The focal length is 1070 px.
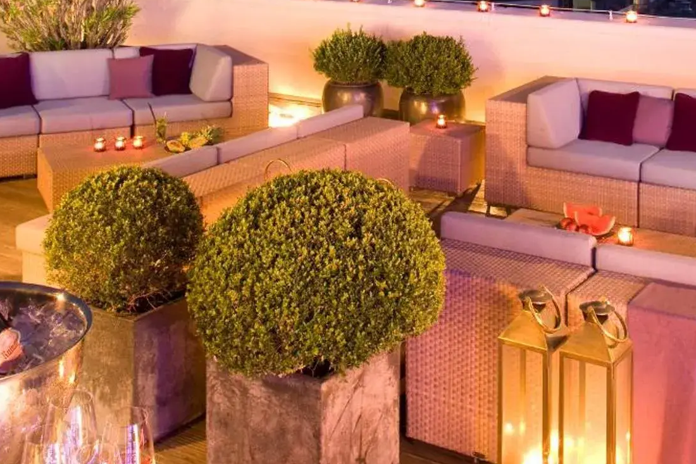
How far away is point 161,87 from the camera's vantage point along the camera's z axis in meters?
7.29

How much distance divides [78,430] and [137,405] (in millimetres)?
2028

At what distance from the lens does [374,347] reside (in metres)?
2.82

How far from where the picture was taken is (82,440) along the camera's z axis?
134 cm

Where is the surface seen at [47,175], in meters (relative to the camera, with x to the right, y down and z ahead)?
(-1.61, -0.31, 5.82)

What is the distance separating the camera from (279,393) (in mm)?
2890

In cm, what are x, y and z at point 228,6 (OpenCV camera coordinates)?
(-96, -183, 867)

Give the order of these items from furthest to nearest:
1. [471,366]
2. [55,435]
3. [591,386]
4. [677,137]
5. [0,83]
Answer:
[0,83] > [677,137] > [471,366] > [591,386] > [55,435]

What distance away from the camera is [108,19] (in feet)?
25.7

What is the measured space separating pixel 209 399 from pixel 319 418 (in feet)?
1.22

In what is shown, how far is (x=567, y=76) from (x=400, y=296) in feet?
15.1

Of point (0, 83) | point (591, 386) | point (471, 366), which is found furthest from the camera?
point (0, 83)

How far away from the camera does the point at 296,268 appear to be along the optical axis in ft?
9.00

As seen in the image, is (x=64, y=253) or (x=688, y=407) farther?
(x=64, y=253)

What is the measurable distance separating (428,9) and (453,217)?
4724 mm

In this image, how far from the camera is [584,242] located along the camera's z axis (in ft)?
10.4

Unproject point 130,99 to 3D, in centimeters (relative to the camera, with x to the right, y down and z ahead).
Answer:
(-144, -89, 716)

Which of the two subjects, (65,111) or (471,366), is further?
(65,111)

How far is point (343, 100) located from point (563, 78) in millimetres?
1486

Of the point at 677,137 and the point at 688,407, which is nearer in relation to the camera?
the point at 688,407

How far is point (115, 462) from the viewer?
1354mm

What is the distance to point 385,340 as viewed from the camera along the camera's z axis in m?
2.83

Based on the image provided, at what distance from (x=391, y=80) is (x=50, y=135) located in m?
2.19
